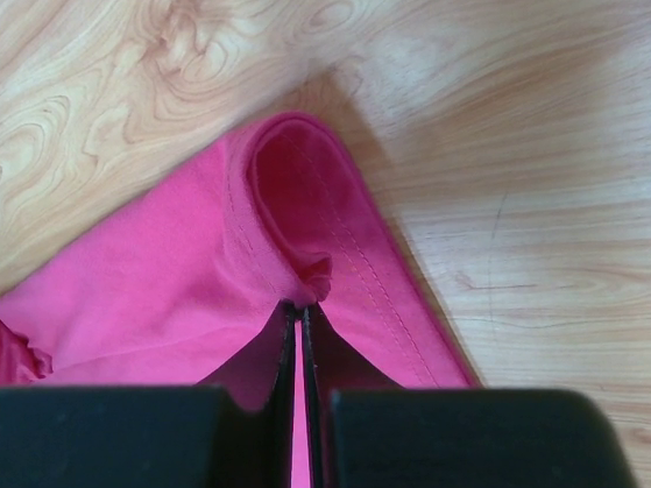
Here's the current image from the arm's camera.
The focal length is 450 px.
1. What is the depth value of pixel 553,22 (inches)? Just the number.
4.0
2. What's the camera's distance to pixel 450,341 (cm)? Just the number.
17.1
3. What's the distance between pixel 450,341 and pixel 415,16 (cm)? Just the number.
11.3
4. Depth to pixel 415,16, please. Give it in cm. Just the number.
11.3
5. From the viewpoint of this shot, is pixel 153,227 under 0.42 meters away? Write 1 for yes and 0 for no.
1
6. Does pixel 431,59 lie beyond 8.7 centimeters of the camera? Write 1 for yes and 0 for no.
1
